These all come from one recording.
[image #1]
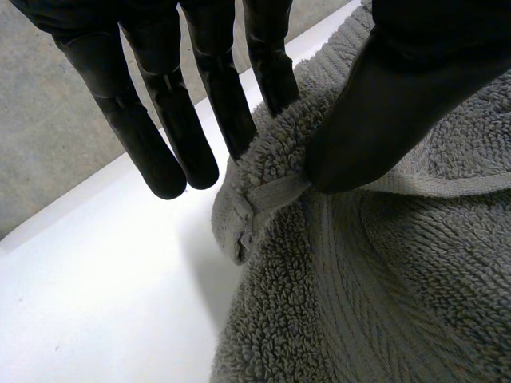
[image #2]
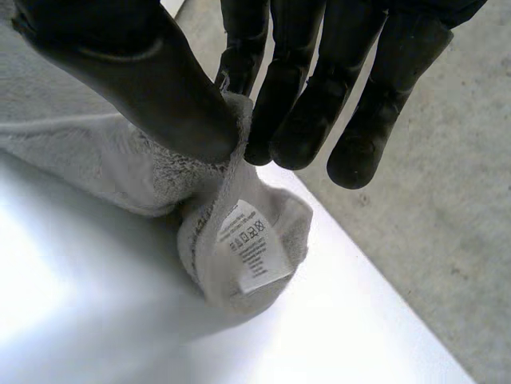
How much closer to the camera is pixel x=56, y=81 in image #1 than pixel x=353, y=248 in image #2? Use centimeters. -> 9.2 centimeters
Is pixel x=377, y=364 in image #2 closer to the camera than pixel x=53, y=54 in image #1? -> yes
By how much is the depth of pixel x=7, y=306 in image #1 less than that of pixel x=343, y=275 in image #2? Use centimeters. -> 13.3 centimeters
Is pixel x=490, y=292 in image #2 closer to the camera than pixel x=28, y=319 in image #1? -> no
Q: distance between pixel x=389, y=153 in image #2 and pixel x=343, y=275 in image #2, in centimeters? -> 25.7 centimeters
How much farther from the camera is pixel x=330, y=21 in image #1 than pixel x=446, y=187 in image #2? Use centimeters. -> 11.1 centimeters
